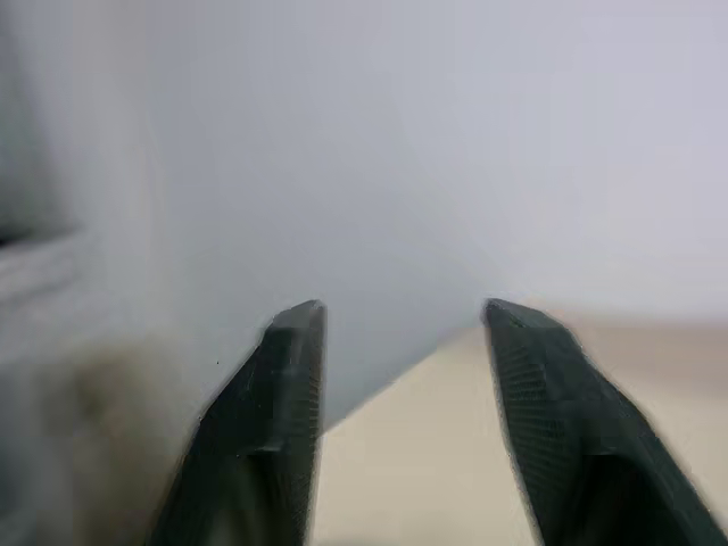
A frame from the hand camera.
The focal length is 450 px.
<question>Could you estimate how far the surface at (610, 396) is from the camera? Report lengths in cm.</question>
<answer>Approximately 6.6 centimetres.</answer>
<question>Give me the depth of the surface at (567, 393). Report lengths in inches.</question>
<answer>It's roughly 2.6 inches from the lens.</answer>
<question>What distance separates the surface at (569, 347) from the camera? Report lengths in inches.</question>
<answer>The camera is 2.9 inches from the surface at (569, 347).</answer>
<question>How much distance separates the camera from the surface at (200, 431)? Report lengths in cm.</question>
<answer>I'd say 6.8 centimetres.</answer>
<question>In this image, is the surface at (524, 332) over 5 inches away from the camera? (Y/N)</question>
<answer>N</answer>
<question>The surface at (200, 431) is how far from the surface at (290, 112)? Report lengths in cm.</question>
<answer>My estimate is 82.9 centimetres.</answer>
